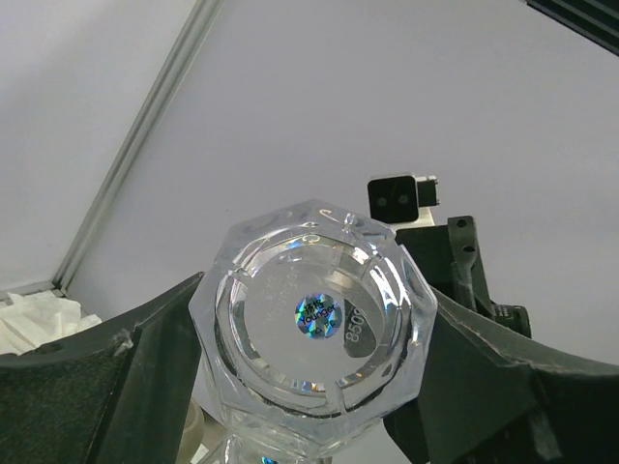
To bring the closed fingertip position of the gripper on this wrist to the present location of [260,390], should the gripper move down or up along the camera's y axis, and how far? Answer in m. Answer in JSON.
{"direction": "down", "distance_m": 0.020}

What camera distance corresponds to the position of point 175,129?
0.768 meters

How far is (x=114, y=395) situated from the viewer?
0.076 m

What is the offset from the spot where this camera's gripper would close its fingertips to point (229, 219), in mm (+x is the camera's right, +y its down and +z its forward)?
(-160, -54, 602)

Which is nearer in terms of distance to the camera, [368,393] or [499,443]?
[499,443]

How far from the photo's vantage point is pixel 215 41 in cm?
72.3

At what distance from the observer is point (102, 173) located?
783 millimetres

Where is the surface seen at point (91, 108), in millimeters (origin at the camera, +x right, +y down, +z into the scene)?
(-393, -230, 664)

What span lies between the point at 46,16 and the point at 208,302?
0.629 meters

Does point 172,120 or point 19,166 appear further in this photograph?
point 172,120

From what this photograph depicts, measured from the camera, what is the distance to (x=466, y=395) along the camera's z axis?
84mm

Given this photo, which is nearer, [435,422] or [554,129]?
[435,422]

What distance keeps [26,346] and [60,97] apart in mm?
404

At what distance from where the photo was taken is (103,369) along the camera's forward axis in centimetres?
7.2

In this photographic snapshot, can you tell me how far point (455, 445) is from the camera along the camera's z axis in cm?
9.1

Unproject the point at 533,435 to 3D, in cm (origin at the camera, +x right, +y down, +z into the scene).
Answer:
(3.7, 3.3, 6.1)

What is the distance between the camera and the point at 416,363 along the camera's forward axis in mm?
99

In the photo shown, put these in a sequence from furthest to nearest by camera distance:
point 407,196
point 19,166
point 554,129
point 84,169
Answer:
point 84,169, point 19,166, point 554,129, point 407,196

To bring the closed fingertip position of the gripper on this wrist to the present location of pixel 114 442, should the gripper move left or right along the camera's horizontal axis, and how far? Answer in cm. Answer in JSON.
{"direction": "left", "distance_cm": 3.7}

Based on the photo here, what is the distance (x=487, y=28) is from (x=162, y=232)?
71.0cm

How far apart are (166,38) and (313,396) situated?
0.784 meters

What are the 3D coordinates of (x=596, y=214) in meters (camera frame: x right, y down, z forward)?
(0.432, -0.036, 0.563)

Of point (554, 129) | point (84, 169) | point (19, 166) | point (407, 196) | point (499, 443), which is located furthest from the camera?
point (84, 169)

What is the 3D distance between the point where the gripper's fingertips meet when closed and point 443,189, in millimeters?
536

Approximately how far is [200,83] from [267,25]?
0.561 feet

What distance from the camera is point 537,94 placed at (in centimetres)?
57.0

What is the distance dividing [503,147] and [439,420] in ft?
1.942
